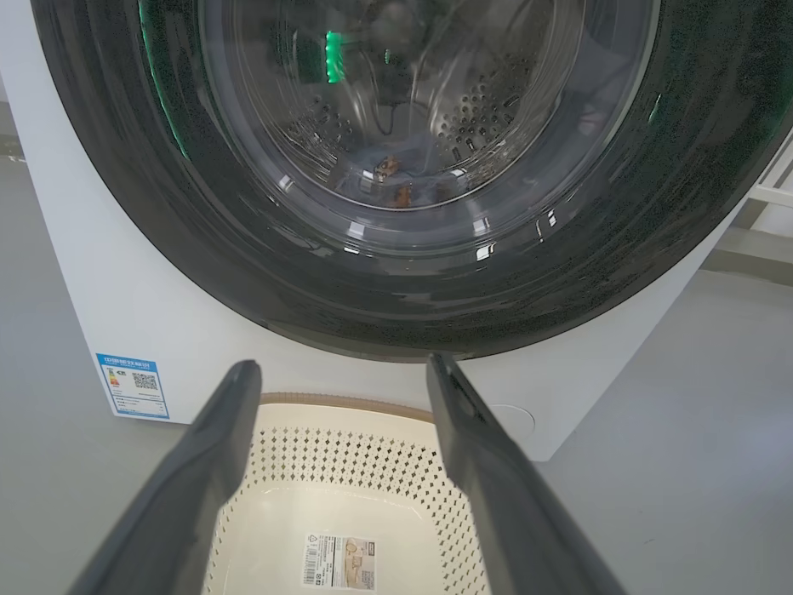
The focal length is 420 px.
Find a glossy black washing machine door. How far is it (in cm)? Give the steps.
Location: (151, 210)
Opposite edges: (103, 179), (755, 179)
Size in the image = 755 - 103 = 652 px
True size ≈ 45.6 cm
Depth = focal length * true size / size in the image = 420 * 45.6 / 652 = 29.4 cm
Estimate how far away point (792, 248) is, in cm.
126.0
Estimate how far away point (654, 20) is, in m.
0.257
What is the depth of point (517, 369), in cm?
44.9
